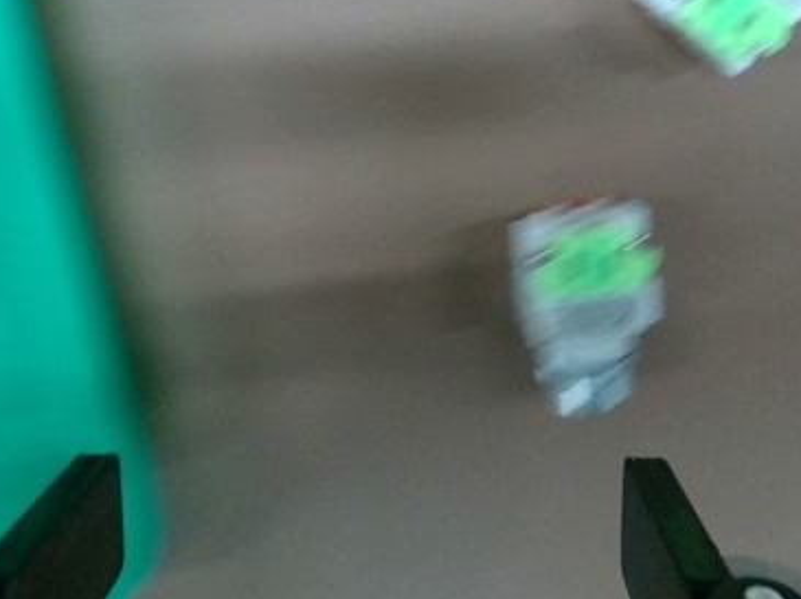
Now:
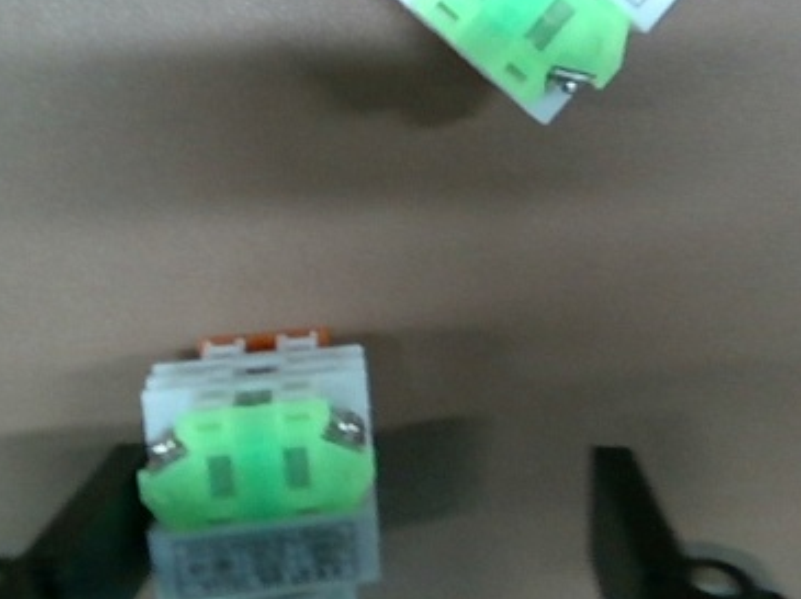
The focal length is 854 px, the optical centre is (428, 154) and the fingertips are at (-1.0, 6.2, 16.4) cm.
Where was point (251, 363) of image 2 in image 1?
[582, 210]
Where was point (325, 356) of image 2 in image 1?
[617, 203]
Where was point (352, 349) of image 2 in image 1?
[630, 200]
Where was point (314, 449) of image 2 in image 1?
[626, 250]
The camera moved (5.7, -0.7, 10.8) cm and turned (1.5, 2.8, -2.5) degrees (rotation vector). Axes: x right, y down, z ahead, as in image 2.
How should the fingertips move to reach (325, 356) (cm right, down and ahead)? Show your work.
In image 1: (617, 203)
Lens distortion: small
Without the rotation = (617, 203) rotated by (-1.5, -2.8, 2.5) degrees = (571, 232)
Disparity in x = 571 - 325 = 246 px
Pixels from centre = 571 - 428 = 143 px
Depth = (focal length · move right - pixels from centre · move ahead) / disparity = (854 · 5.7 - 143 · 10.8) / 246 = (4867.8 - 1544.4) / 246 = 3323.4 / 246 = 13.5 cm
Right of the camera = (x - centre x) · depth / focal length = (325 - 428) · 13.5 / 854 = -1.6 cm
Down from the camera = (y - centre y) · depth / focal length = (356 - 154) · 13.5 / 854 = 3.2 cm
From the fingertips = (right, down, depth) - fingertips = (-1.6, 3.2, 13.5) - (-1.0, 6.2, 16.4) = (-0.6, -3.0, -2.9) cm
Between the fingers? no
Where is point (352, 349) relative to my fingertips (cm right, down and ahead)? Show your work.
In image 1: (630, 200)
Lens distortion: small
Without the rotation = (630, 200) rotated by (-1.5, -2.8, 2.5) degrees = (584, 230)
Disparity in x = 584 - 352 = 232 px
Pixels from centre = 584 - 428 = 156 px
Depth = (focal length · move right - pixels from centre · move ahead) / disparity = (854 · 5.7 - 156 · 10.8) / 232 = (4867.8 - 1684.8) / 232 = 3183 / 232 = 13.7 cm
Right of the camera = (x - centre x) · depth / focal length = (352 - 428) · 13.7 / 854 = -1.2 cm
Down from the camera = (y - centre y) · depth / focal length = (349 - 154) · 13.7 / 854 = 3.1 cm
From the fingertips = (right, down, depth) - fingertips = (-1.2, 3.1, 13.7) - (-1.0, 6.2, 16.4) = (-0.2, -3.1, -2.7) cm
Between the fingers? no
